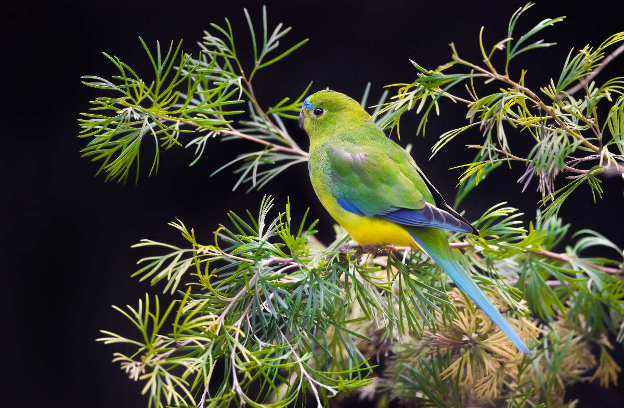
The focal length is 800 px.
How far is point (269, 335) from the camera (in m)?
0.45
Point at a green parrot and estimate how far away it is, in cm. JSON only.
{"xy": [383, 191], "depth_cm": 49.9}
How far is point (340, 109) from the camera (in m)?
0.55
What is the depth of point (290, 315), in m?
0.45
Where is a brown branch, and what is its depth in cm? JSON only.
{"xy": [530, 95], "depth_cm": 43.1}
